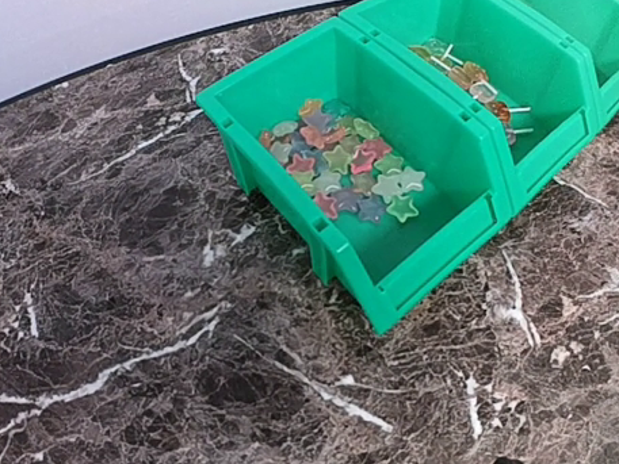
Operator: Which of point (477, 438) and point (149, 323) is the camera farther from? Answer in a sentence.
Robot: Of the pair point (477, 438) and point (149, 323), the one farther out is point (149, 323).
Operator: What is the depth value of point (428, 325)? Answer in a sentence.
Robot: The estimated depth of point (428, 325) from the camera is 290mm.
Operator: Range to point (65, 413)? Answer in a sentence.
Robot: The camera sees point (65, 413) at a depth of 274mm.
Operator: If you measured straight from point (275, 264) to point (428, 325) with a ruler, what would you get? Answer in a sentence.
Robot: The actual distance between point (275, 264) and point (428, 325) is close to 110mm.
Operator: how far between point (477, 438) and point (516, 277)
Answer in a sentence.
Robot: The 3D distance between point (477, 438) and point (516, 277) comes to 112mm.
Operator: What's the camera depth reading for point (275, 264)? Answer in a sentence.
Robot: From where the picture was taken, point (275, 264) is about 315mm away.
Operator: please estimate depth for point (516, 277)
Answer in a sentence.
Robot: As far as I can tell, point (516, 277) is 300mm from the camera.
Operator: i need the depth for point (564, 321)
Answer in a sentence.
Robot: In camera coordinates, point (564, 321) has a depth of 283mm.
